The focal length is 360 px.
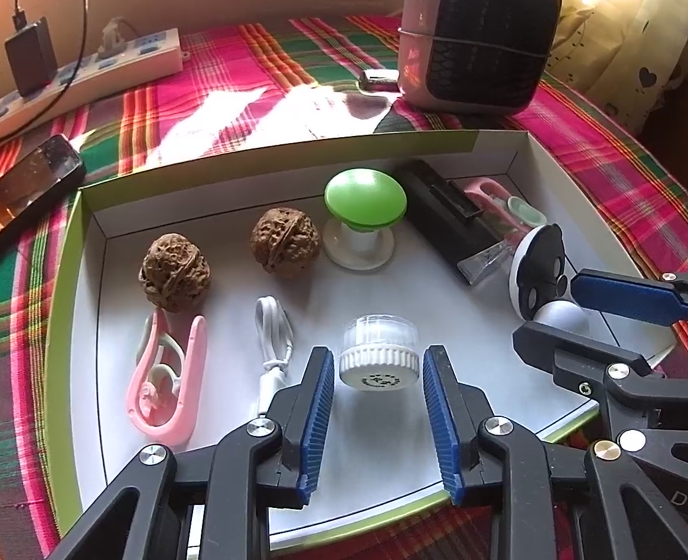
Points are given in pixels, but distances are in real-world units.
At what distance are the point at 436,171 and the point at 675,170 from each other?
91.4cm

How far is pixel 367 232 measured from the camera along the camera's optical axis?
0.15 meters

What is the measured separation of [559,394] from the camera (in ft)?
0.43

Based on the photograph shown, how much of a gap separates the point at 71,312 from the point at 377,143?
15.2cm

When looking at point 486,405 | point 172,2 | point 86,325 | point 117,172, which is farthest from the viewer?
point 172,2

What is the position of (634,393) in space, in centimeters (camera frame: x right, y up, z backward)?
(8.0, -3.3, -7.4)

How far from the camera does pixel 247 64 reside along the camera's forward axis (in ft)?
0.91

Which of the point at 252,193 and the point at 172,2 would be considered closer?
the point at 252,193

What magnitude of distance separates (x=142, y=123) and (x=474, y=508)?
0.29m

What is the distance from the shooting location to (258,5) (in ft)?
1.17

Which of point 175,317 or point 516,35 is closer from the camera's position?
point 175,317

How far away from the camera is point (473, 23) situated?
18.0 cm

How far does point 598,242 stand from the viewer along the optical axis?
15.0 centimetres

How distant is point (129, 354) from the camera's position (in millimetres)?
127

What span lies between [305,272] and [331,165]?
0.05 metres

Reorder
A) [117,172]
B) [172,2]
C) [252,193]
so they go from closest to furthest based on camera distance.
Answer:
[252,193] → [117,172] → [172,2]

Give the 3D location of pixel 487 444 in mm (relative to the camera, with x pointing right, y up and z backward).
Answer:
(31, -38, -71)

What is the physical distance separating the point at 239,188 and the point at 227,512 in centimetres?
13.8

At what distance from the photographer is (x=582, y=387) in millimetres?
95

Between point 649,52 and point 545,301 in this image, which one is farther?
point 649,52

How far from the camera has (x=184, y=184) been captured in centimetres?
14.8

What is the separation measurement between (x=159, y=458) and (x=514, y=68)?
0.29 meters

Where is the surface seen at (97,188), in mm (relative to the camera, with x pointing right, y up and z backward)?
(-112, 39, -132)
